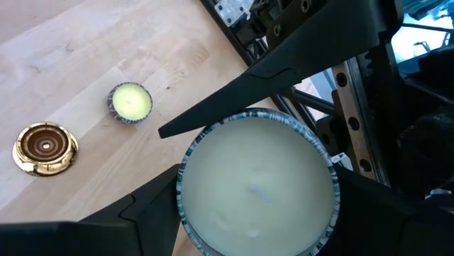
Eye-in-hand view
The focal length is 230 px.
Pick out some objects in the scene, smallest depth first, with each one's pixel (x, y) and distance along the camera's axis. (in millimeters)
- round gold brass object: [44, 148], 301 mm
- small yellow candle: [128, 102], 364 mm

